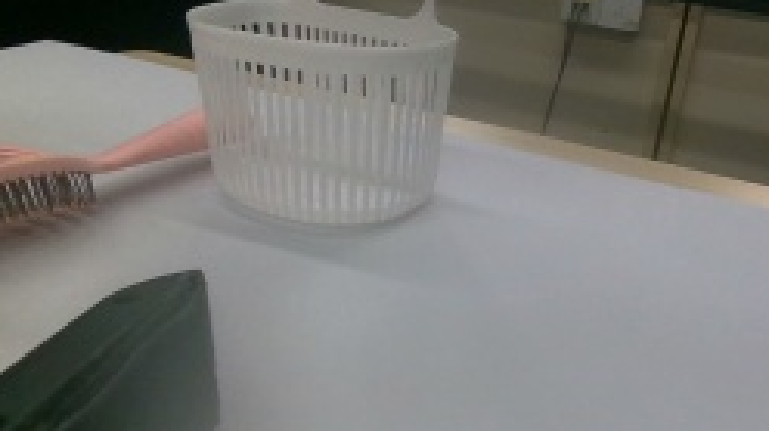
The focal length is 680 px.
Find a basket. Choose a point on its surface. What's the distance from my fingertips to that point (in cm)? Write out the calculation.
Where the fingertips would meet: at (529, 286), depth ≈ 11.2 cm
Basket: at (324, 75), depth ≈ 30.1 cm
Ahead = object depth - fingertip depth = 30.1 - 11.2 = 18.9 cm
Right of the fingertips ≈ -7.7 cm
Down from the fingertips ≈ -8.3 cm
Straight-line distance = √(ahead² + right² + down²) = √(18.9² + (-7.7)² + (-8.3)²) = 22.0 cm
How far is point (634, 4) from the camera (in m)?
1.411
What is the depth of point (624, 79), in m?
1.500
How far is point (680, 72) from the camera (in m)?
1.460
